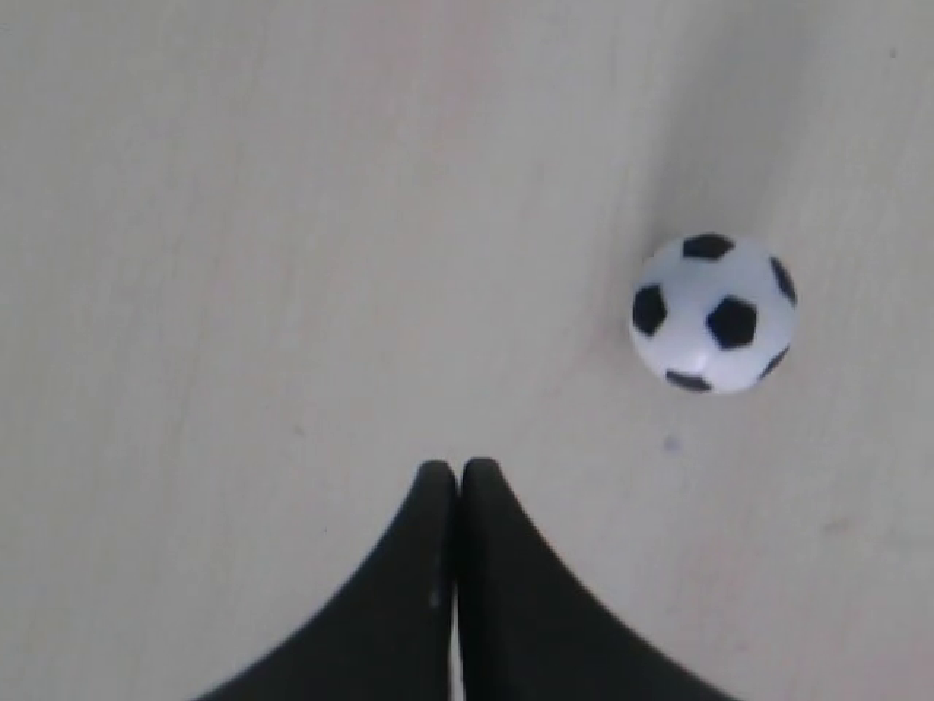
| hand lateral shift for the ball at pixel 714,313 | 51 millimetres right. |
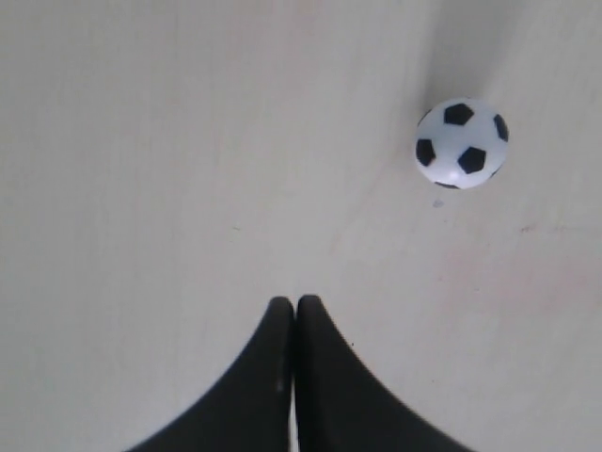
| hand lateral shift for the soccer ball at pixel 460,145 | 59 millimetres right. |
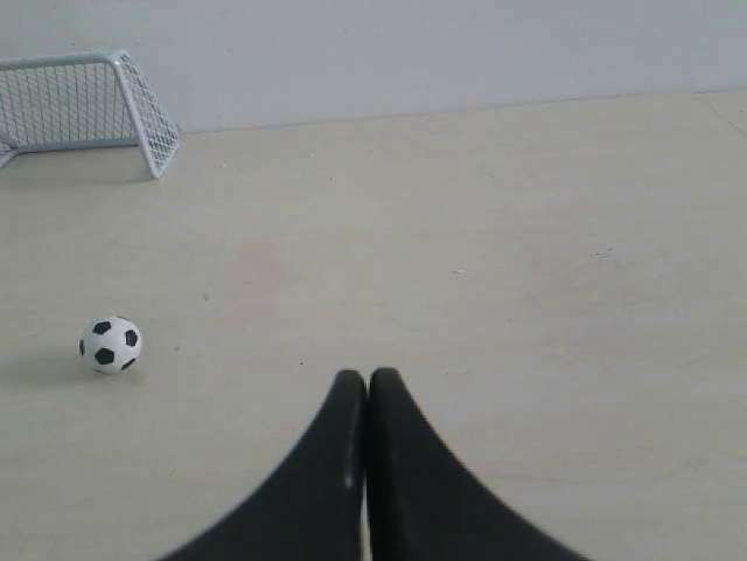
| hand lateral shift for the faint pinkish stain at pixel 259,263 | 85 millimetres left. |
